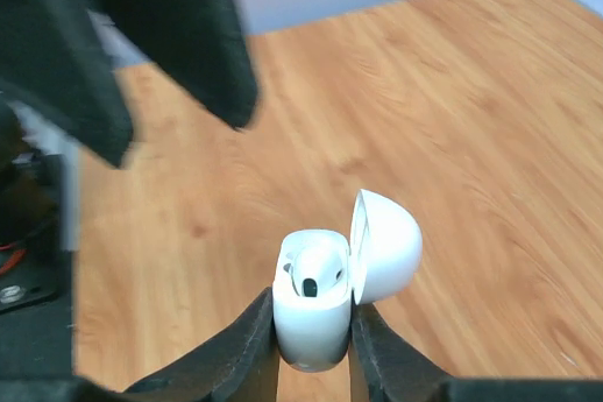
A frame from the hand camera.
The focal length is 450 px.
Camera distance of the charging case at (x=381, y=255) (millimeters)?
110mm
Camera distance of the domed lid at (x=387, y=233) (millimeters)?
112mm
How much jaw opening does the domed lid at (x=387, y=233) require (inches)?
0.7in
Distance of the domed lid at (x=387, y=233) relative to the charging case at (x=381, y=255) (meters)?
0.006m
